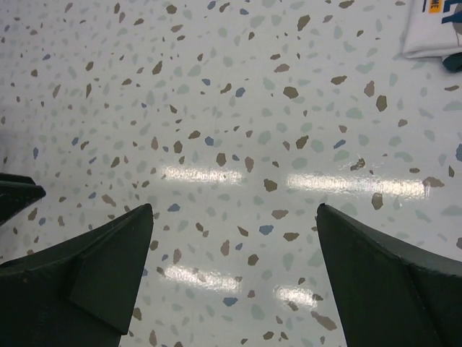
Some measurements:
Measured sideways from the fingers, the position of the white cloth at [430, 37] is 23.1cm right.
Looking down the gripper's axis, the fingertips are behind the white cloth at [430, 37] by 26.0cm.
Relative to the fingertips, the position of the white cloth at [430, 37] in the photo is higher.
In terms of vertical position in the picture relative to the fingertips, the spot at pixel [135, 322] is further down.
